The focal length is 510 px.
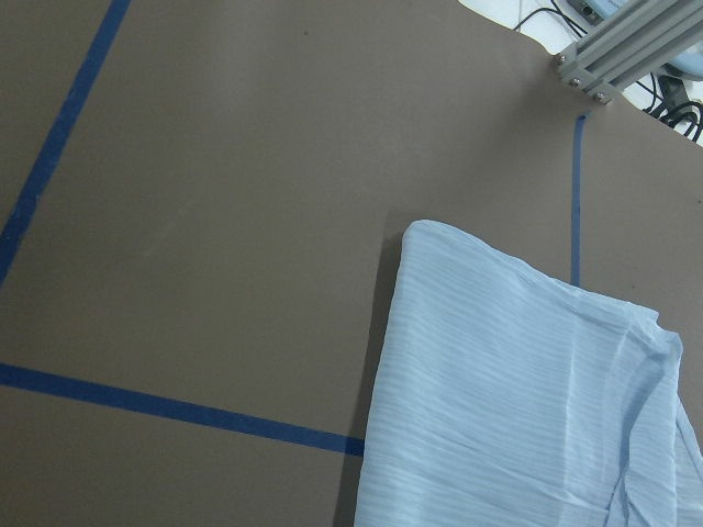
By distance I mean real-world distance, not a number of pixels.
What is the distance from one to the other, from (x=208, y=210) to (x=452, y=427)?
213mm

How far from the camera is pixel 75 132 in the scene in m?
0.293

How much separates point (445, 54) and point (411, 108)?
76 millimetres

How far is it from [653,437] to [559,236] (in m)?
0.182

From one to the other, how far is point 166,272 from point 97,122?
0.099m

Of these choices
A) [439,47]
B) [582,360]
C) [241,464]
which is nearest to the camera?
[241,464]

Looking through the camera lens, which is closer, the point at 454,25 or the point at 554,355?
the point at 554,355

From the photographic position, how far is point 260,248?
1.059ft

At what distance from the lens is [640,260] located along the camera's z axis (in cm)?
48.3

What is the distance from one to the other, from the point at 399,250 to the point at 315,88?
0.135 m

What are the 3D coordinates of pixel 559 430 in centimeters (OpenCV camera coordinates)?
(15.5, 12.3, 38.1)

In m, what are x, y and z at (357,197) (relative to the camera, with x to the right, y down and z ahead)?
(0.004, -0.050, 0.366)

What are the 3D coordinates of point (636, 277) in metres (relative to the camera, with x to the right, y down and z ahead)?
(0.264, 0.010, 0.473)

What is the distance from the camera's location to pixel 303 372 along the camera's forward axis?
0.312 meters

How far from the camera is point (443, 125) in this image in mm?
421

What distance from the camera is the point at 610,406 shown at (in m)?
0.412

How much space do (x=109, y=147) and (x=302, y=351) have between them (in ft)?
0.547

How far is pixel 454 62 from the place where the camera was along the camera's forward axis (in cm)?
44.9

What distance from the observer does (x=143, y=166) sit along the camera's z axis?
1.001ft

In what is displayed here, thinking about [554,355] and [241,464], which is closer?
[241,464]

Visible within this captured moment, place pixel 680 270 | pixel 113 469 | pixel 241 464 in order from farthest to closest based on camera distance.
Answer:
pixel 680 270
pixel 241 464
pixel 113 469

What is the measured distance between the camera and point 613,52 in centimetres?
46.4

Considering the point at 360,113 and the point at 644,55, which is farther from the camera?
the point at 644,55
